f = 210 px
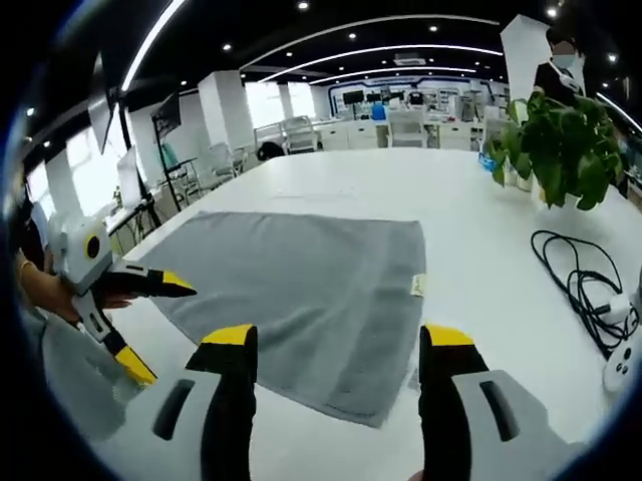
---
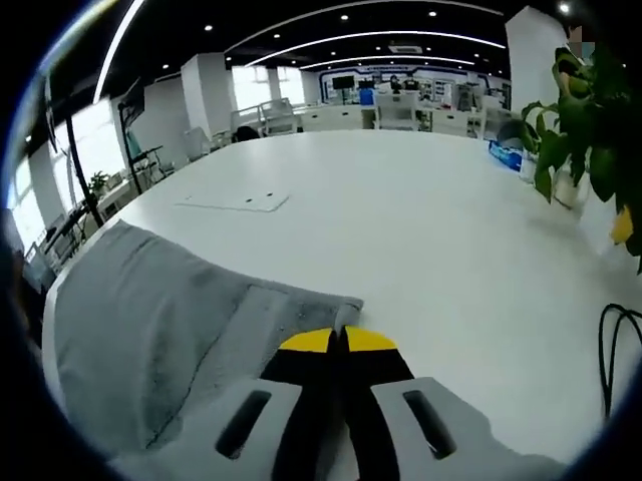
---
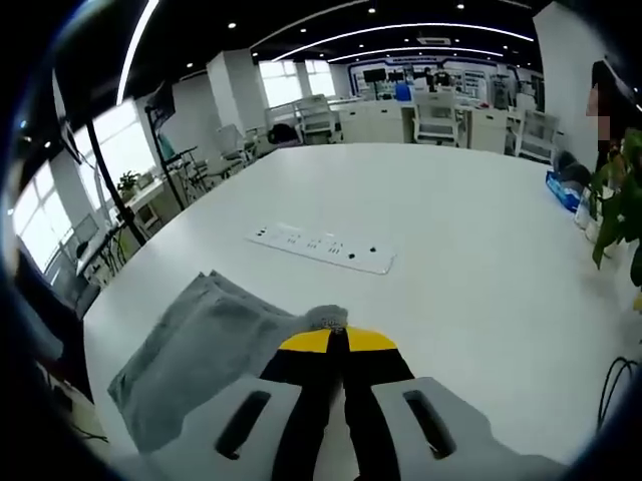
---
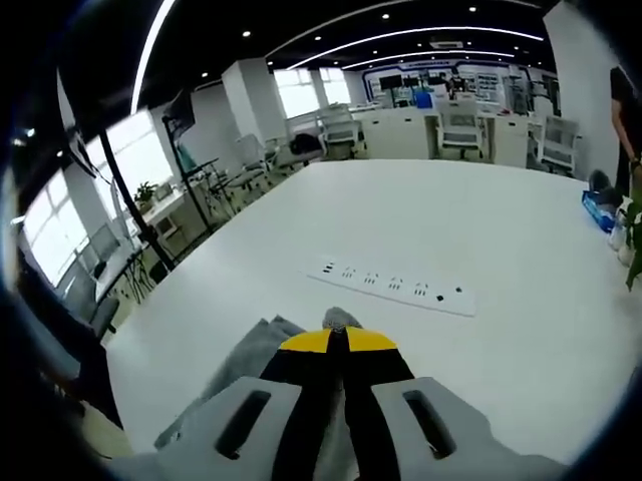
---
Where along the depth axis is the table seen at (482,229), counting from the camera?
The table seen at (482,229) appears at a camera distance of 0.349 meters.

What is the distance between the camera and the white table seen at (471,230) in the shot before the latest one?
The white table seen at (471,230) in the shot before the latest one has a depth from the camera of 0.298 meters.

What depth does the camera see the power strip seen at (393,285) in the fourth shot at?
The power strip seen at (393,285) in the fourth shot appears at a camera distance of 0.315 meters.

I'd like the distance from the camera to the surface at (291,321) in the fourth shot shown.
From the lens, the surface at (291,321) in the fourth shot shown is about 0.306 meters away.

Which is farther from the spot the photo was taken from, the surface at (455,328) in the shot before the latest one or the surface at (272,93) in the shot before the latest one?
Between the surface at (455,328) in the shot before the latest one and the surface at (272,93) in the shot before the latest one, the one lying at greater depth is the surface at (272,93) in the shot before the latest one.

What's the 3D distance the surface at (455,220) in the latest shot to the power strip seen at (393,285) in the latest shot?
The segment joining the surface at (455,220) in the latest shot and the power strip seen at (393,285) in the latest shot has a length of 0.213 meters.

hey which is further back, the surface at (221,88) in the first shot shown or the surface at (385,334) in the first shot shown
Checking the surface at (221,88) in the first shot shown against the surface at (385,334) in the first shot shown, the farther from the camera turns out to be the surface at (221,88) in the first shot shown.

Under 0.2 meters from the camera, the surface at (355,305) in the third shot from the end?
Yes

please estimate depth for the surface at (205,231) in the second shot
The camera sees the surface at (205,231) in the second shot at a depth of 0.256 meters.

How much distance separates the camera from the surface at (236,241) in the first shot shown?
The camera is separated from the surface at (236,241) in the first shot shown by 0.432 meters.

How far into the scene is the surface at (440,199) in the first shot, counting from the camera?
From the lens, the surface at (440,199) in the first shot is about 0.440 meters away.

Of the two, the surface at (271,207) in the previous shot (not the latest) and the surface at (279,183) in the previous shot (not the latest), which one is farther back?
For the surface at (271,207) in the previous shot (not the latest) versus the surface at (279,183) in the previous shot (not the latest), the deeper object is the surface at (279,183) in the previous shot (not the latest).

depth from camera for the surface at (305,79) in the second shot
The scene depth at the surface at (305,79) in the second shot is 5.384 meters.

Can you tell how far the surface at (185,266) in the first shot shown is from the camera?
The surface at (185,266) in the first shot shown lies at roughly 0.378 meters from the camera.

